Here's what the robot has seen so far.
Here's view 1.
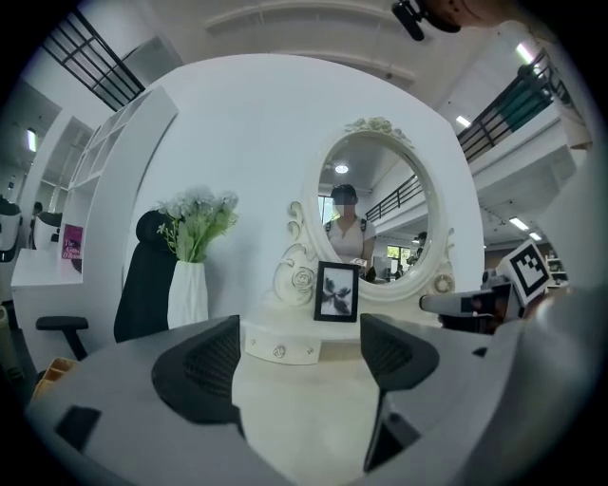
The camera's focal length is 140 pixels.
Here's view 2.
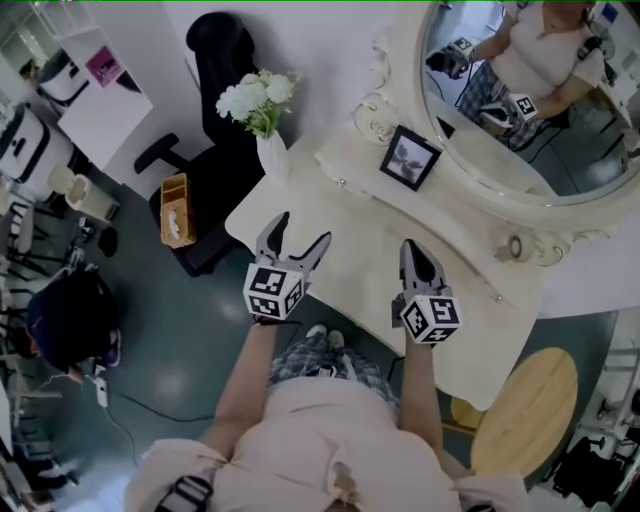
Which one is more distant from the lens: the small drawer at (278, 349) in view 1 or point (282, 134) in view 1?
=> Point (282, 134) in view 1.
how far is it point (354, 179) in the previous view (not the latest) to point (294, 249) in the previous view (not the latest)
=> Approx. 12.7 inches.
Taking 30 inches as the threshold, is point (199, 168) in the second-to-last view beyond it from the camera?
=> No.
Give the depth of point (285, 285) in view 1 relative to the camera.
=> Approx. 15.6 inches.
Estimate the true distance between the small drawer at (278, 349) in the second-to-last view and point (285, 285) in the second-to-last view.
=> Approx. 6.7 inches.
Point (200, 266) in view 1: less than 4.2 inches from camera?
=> No.
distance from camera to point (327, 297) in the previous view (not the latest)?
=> Approx. 14.0 inches.
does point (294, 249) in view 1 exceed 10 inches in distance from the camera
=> Yes.
